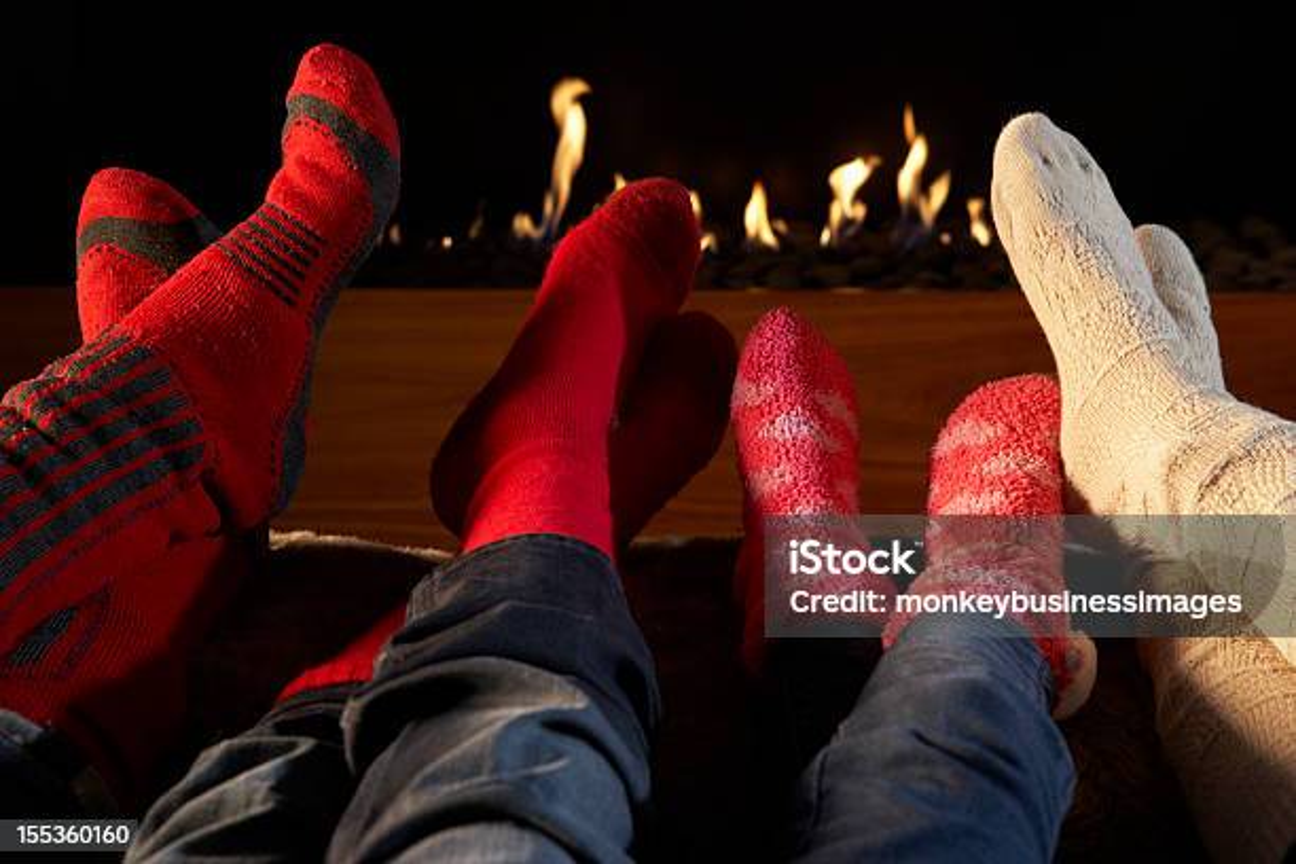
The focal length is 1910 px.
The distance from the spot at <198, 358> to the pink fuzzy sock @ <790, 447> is 300 millimetres.
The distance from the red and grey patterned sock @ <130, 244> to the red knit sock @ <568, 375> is 276 millimetres.
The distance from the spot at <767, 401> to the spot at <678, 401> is 78 millimetres.
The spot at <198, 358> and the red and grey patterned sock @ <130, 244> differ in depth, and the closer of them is the spot at <198, 358>.
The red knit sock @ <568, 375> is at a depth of 984 millimetres.
